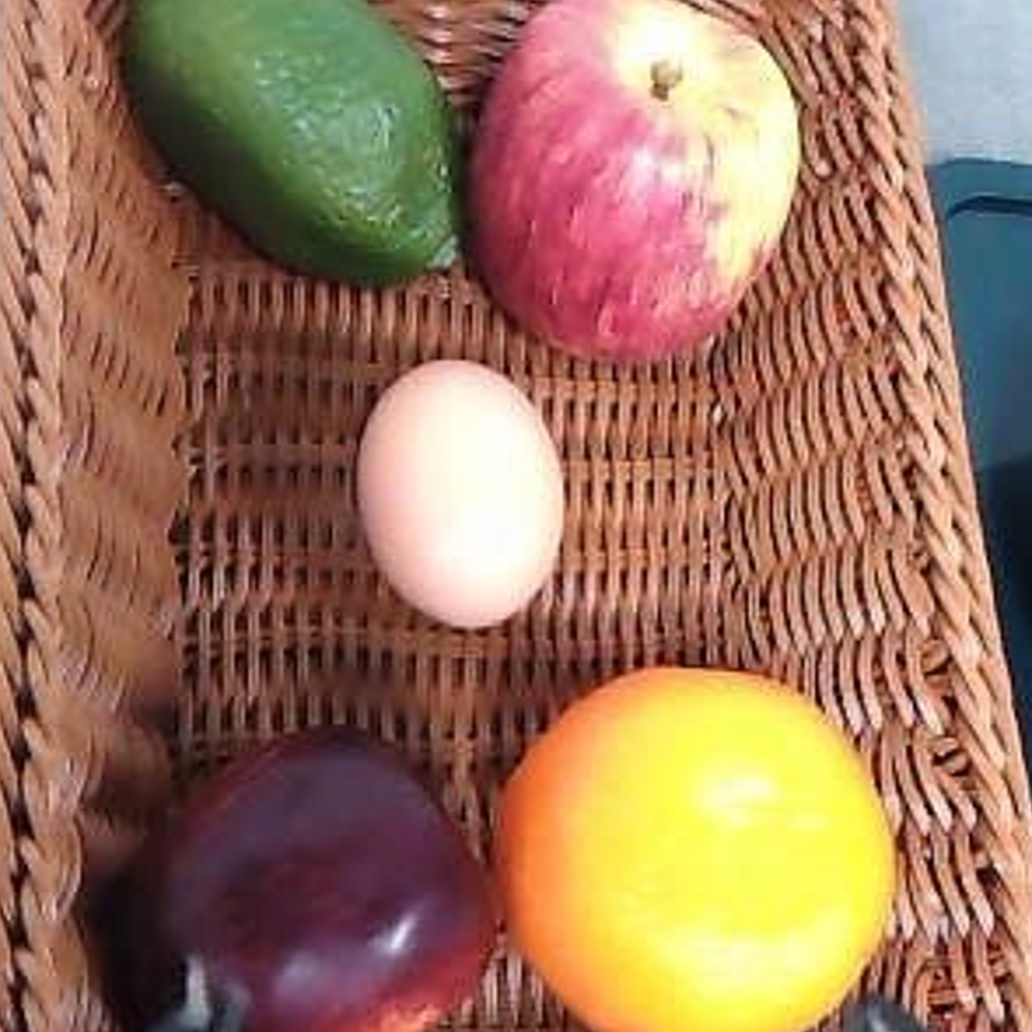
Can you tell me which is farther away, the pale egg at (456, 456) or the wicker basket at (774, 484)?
That would be the wicker basket.
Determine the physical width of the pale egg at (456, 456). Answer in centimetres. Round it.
Around 4 cm, I'd say.
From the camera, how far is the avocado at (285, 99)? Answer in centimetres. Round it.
33 cm, roughly.
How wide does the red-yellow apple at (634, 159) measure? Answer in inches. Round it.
My estimate is 3 in.
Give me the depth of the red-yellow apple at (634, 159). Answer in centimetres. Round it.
Roughly 32 cm.
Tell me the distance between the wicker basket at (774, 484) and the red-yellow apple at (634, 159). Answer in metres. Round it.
Around 0.09 m, point to point.
